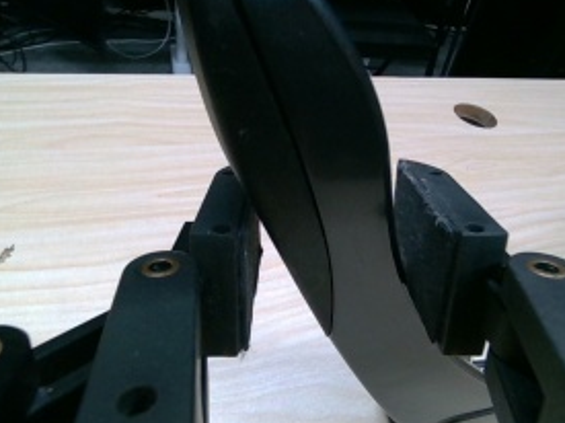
The spot at (222, 235) or the spot at (70, 113): which one is nearer the camera?
Options: the spot at (222, 235) | the spot at (70, 113)
the spot at (222, 235)
With the spot at (520, 391) as zero, what's the depth of the spot at (420, 403)?
Options: 5.7 inches | 3.1 inches
3.1 inches
I wonder if the spot at (44, 83) is further away from the camera than the spot at (325, 35).
Options: Yes | No
Yes
how far apart the spot at (44, 83) and the spot at (348, 413)
Options: 9.1 inches | 23.5 inches | 14.7 inches
14.7 inches
I need to know if the spot at (348, 413) is closer than 7 inches to the camera.
Options: No | Yes
No
How much is the distance from the spot at (420, 403) to the spot at (70, 113)?
Options: 3.5 inches | 13.8 inches | 5.6 inches | 8.8 inches
13.8 inches
